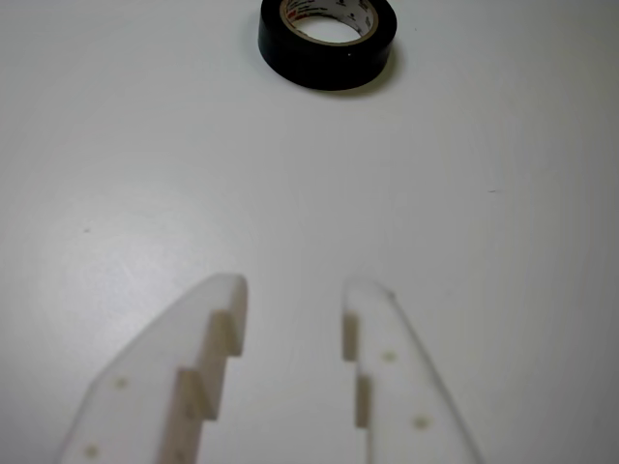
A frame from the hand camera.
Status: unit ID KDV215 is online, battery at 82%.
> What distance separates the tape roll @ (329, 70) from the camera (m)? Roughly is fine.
About 0.27 meters from the camera.
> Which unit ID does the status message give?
The unit ID is KDV215.
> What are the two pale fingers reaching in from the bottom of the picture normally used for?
They are normally used for gripping and picking up objects.
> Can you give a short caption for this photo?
Gripper facing black tape on a white surface
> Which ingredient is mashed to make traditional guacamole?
Avocado
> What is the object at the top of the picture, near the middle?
It is a roll of black tape.
